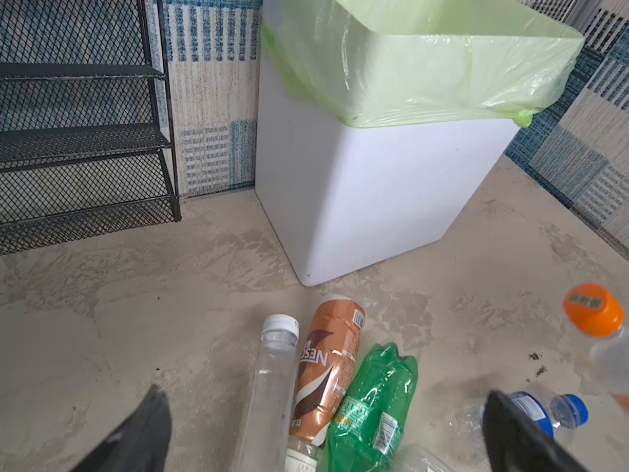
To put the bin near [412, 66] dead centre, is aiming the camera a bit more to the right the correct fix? Yes
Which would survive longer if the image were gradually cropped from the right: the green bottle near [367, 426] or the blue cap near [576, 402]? The green bottle
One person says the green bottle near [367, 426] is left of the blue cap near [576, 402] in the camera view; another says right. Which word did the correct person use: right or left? Left
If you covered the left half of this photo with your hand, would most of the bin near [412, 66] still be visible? Yes
